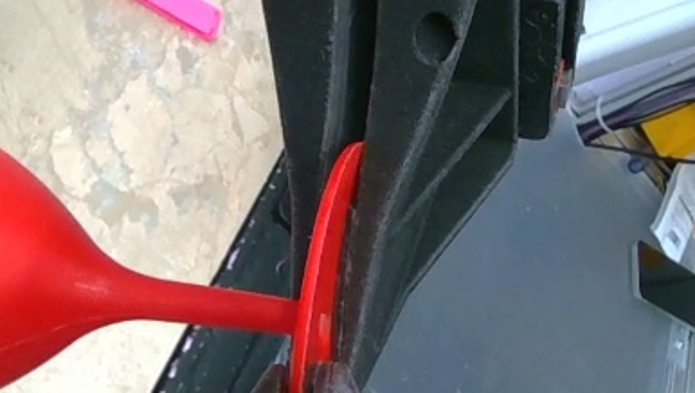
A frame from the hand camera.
Say which is more distant from the camera: the spot at (24, 181) or the spot at (198, 359).
Answer: the spot at (198, 359)
Checking: how far is the spot at (218, 206) from the spot at (78, 94)? Roughly is fine. Write numbers in words.
Answer: eleven centimetres
Of the spot at (598, 146) and the spot at (78, 94), which is a longer way from the camera?
Answer: the spot at (598, 146)
At what distance from the camera does the spot at (218, 206) appear? Roughly is fine. Write numbers in words.
Answer: fifty-three centimetres
Find the distance between the spot at (92, 312) and the camera. Roughly is fine. Write numbers in words.
Answer: seventeen centimetres
For this image, determine the depth of the spot at (418, 319). Roughly is fine. Write numbers in words.
Answer: sixty-one centimetres
